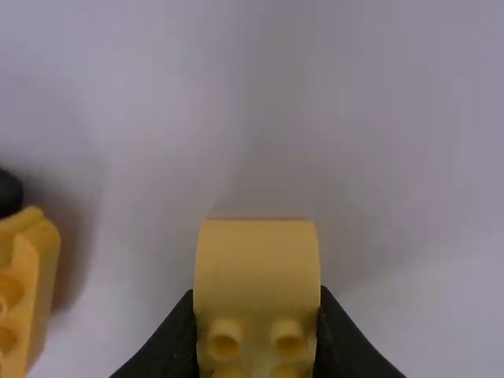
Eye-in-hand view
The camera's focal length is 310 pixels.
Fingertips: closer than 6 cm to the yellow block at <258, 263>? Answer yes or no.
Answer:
yes
